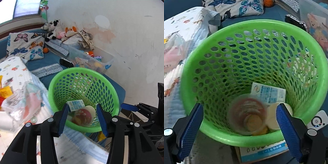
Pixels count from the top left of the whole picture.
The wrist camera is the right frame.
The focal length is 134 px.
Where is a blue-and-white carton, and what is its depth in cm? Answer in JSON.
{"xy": [269, 93], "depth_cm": 38.7}
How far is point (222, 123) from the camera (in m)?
0.27
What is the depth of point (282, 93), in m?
0.39
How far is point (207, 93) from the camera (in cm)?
29.2
